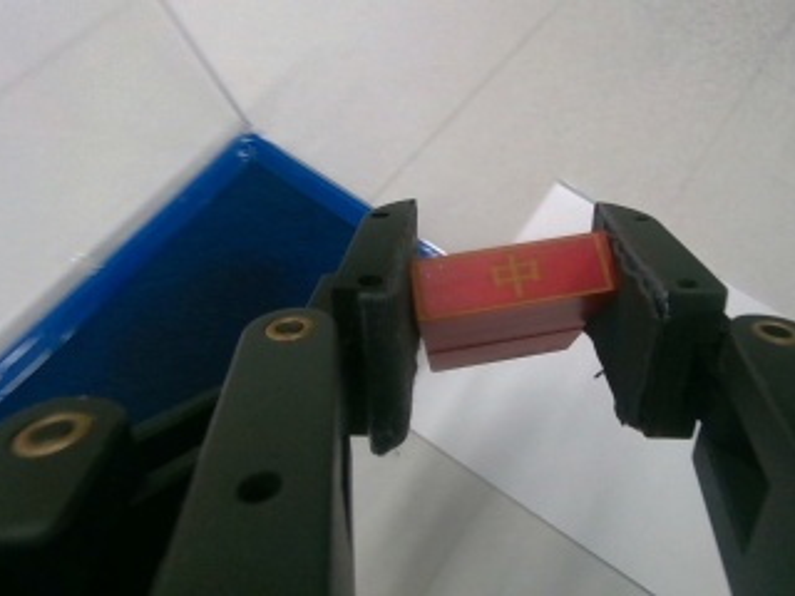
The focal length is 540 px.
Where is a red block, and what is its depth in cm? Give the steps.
Pixel: (508, 299)
Opposite edges: (419, 316), (615, 285)
Size in pixels = √((615 - 419)² + (316 - 285)²) = 198 px
True size ≈ 2.9 cm
Depth = focal length × true size / size in pixels = 540 × 2.9 / 198 = 7.9 cm
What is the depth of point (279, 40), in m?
0.224
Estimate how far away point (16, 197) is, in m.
0.186
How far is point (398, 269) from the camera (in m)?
0.078
